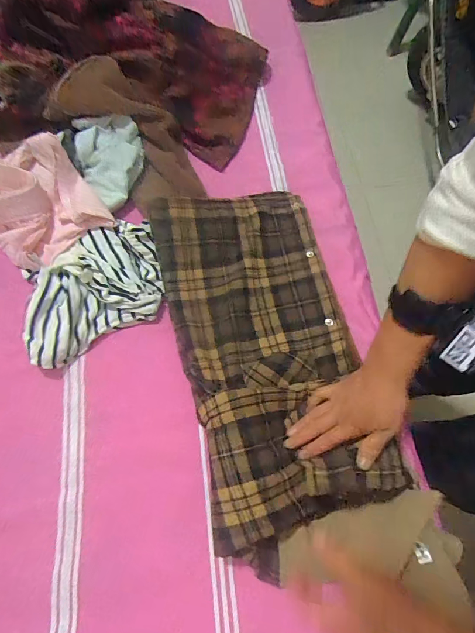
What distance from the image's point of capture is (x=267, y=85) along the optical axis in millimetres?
757

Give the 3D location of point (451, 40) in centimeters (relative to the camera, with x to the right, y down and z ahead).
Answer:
(62.6, -80.9, 103.4)

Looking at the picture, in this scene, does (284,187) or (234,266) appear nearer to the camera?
(234,266)

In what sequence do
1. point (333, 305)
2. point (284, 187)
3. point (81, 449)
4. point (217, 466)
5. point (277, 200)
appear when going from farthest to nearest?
1. point (284, 187)
2. point (277, 200)
3. point (333, 305)
4. point (81, 449)
5. point (217, 466)

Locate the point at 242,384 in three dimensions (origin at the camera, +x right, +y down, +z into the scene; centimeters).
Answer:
(0.7, 9.1, 47.8)

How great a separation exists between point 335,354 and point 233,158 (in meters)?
0.433

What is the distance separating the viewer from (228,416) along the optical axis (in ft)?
1.395

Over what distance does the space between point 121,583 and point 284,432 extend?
0.262m

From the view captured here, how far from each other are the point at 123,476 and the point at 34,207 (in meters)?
0.428

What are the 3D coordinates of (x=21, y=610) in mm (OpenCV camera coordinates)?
(-249, 339, 408)

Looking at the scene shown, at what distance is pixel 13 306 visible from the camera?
1.875 feet

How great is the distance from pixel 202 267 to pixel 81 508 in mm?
363

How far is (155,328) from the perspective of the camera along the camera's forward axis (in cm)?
54.1

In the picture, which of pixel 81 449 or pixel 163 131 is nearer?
pixel 81 449

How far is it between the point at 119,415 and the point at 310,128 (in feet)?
2.111

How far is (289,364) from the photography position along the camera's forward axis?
1.617 ft

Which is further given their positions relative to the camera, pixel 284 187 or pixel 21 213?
pixel 284 187

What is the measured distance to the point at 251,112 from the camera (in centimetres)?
73.3

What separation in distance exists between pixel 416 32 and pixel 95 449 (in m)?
1.758

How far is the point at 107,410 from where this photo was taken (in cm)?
48.9

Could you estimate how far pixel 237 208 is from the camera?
583 mm

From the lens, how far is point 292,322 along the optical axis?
0.523m

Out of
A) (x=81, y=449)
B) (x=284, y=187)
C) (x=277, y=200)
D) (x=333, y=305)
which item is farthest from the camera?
(x=284, y=187)
